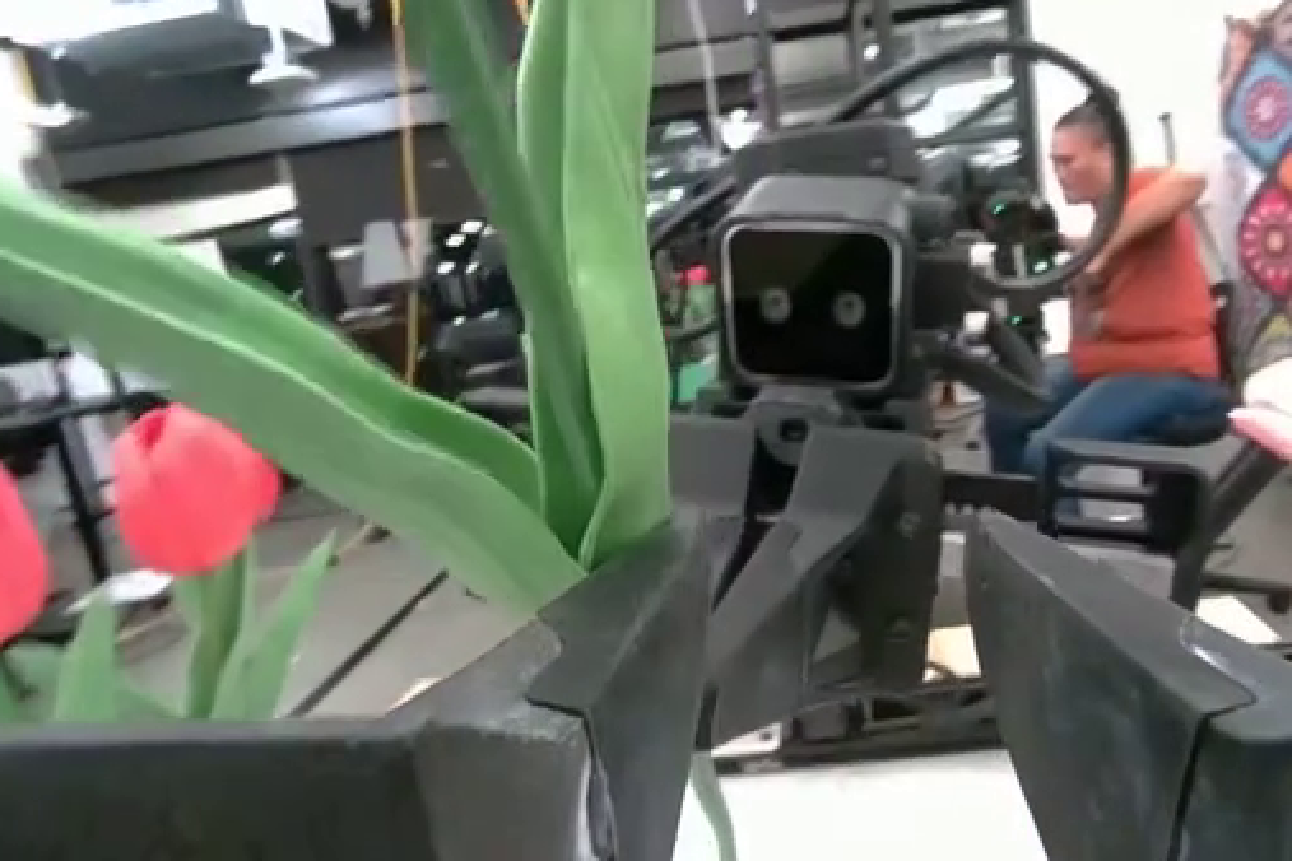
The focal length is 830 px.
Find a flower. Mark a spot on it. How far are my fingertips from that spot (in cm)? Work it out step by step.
Where the fingertips would meet: pixel (836, 554), depth ≈ 11.0 cm
Flower: pixel (194, 480), depth ≈ 23.0 cm
Forward = object depth − fingertip depth = 23.0 − 11.0 = 12.0 cm
Right of the fingertips ≈ -16.9 cm
Down from the fingertips ≈ 0.1 cm
Straight-line distance = √(forward² + right² + down²) = √(12.0² + (-16.9)² + 0.1²) = 20.7 cm
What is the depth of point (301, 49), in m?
4.146
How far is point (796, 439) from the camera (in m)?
0.188
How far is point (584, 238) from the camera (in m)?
0.096
